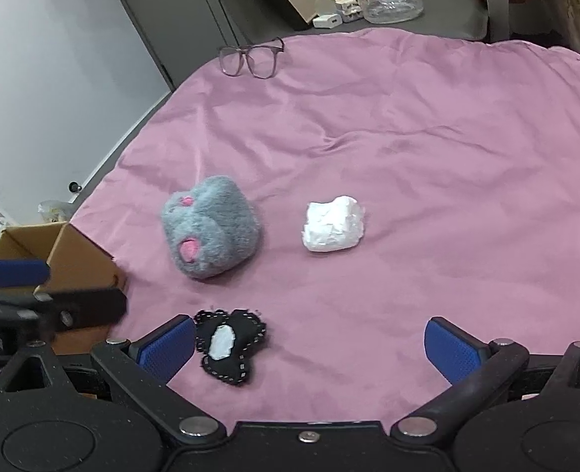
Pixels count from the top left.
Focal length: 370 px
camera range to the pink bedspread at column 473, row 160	29cm
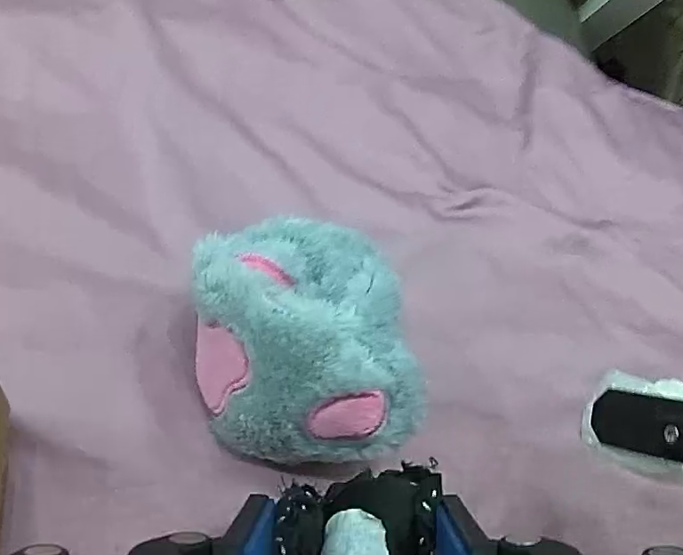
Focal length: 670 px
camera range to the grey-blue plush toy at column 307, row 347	21cm
